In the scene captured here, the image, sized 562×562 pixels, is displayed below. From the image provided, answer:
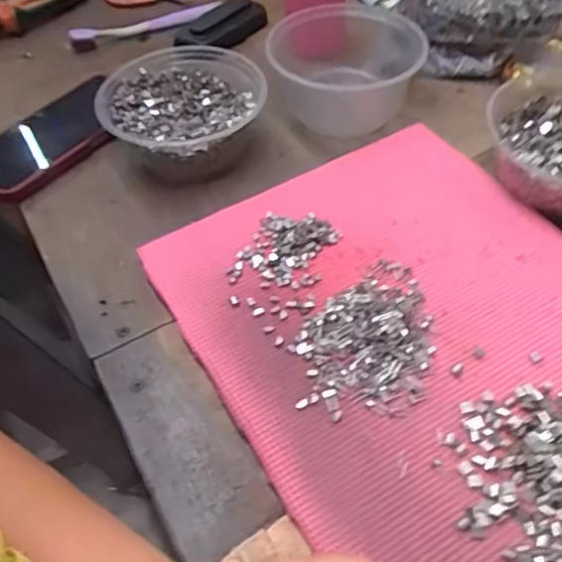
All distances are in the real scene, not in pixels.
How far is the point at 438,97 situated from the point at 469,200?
0.555 ft

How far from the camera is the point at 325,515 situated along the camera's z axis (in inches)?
12.95

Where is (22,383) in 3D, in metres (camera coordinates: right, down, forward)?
(-0.340, 0.135, 0.790)

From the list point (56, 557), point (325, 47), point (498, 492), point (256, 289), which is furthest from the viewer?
point (325, 47)

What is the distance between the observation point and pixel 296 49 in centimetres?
60.5

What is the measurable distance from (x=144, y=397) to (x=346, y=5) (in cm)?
43.7

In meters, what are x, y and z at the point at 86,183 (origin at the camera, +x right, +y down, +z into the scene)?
(-0.167, -0.084, 0.517)

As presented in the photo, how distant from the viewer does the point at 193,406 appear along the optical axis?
386mm

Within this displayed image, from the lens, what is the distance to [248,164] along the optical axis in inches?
20.61

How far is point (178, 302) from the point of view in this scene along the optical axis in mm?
425

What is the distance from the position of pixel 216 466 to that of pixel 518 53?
0.458 meters

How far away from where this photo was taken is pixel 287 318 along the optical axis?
40.0 centimetres

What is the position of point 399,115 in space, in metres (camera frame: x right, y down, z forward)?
(0.109, -0.151, 0.550)

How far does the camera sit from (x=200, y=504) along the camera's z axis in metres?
0.343

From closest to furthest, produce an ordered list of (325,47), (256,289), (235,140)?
(256,289)
(235,140)
(325,47)

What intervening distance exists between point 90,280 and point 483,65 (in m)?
0.415

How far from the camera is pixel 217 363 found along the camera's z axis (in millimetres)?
388

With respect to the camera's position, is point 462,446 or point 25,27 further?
point 25,27

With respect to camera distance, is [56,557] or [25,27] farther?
[25,27]

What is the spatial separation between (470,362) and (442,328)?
0.029m

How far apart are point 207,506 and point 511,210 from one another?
12.00 inches

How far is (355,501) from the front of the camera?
12.97 inches

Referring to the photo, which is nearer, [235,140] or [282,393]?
[282,393]
